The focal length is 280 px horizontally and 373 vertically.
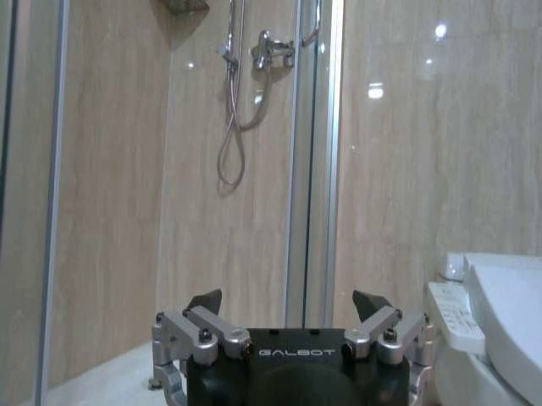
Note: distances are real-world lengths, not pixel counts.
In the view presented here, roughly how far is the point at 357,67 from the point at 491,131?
525mm

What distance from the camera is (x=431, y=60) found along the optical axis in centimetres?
107.3

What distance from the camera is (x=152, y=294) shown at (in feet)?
4.472

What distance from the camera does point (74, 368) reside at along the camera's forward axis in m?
0.992

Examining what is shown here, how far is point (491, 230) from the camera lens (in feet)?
3.242

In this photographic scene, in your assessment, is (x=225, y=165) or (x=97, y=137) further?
(x=225, y=165)

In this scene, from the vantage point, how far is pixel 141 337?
4.271ft

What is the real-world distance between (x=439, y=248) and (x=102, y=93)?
4.528 feet

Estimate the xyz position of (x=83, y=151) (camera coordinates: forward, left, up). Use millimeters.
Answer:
(1016, 712, 153)

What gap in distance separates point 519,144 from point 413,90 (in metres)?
0.383

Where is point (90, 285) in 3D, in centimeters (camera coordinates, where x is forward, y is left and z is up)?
(105.0, 71.0, -22.8)

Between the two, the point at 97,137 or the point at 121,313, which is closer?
the point at 97,137

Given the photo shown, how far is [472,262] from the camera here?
75.2 centimetres

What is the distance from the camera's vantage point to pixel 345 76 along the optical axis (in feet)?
3.852

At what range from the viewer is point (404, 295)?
1.060m

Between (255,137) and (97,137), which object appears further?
(255,137)

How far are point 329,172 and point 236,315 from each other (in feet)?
2.087

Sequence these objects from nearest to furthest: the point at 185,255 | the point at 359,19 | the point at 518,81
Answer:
the point at 518,81 < the point at 359,19 < the point at 185,255

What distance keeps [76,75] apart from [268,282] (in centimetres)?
94.9

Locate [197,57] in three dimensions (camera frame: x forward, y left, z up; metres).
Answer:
(1.398, 0.392, 0.568)

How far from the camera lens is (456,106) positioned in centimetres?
104.1

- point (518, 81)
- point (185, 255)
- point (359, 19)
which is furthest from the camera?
point (185, 255)

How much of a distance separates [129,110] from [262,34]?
62.9 cm
